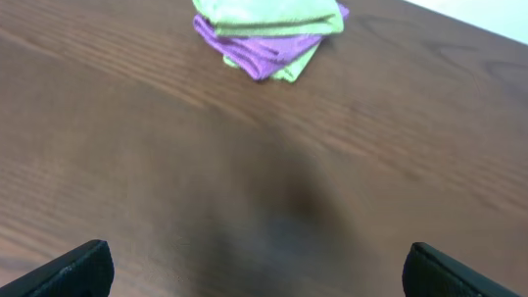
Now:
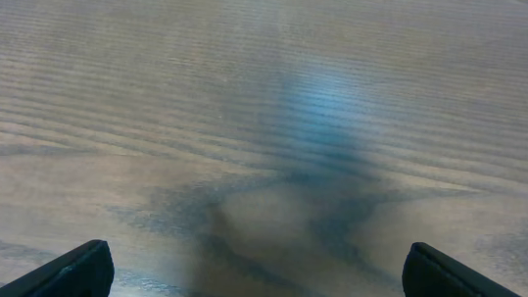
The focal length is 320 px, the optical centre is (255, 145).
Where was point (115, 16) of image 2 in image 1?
[140, 143]
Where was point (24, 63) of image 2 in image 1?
[53, 175]
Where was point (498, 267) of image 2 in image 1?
out of view
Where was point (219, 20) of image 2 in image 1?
[229, 166]
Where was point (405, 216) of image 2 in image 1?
out of view
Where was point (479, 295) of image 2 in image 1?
on the gripper
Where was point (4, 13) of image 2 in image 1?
[45, 120]
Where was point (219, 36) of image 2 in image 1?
[226, 183]
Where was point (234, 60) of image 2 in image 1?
[234, 210]
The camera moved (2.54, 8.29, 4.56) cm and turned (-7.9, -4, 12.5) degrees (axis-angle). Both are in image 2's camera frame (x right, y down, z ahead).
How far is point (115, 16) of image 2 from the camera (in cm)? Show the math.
In image 1: (140, 143)
Lens distortion: small
With the camera's turn undone = (140, 143) rotated by (7.9, 4, -12.5) degrees = (161, 122)
Shift in y = 122 - 16 = 106 px
Pixels from centre = 122 - 145 = -23 px
Depth = (focal length × move down - pixels from centre × move ahead) / shift = (320 × 8.29 - (-23) × 4.56) / 106 = (2652.8 - (-104.88)) / 106 = 2757.68 / 106 = 26.0 cm
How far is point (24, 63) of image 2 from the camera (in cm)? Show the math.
In image 1: (53, 175)
Lens distortion: small
With the camera's turn undone = (53, 175) rotated by (7.9, 4, -12.5) degrees = (91, 169)
Shift in y = 169 - 63 = 106 px
Pixels from centre = 169 - 145 = 24 px
Depth = (focal length × move down - pixels from centre × move ahead) / shift = (320 × 8.29 - 24 × 4.56) / 106 = (2652.8 - 109.44) / 106 = 2543.36 / 106 = 24.0 cm
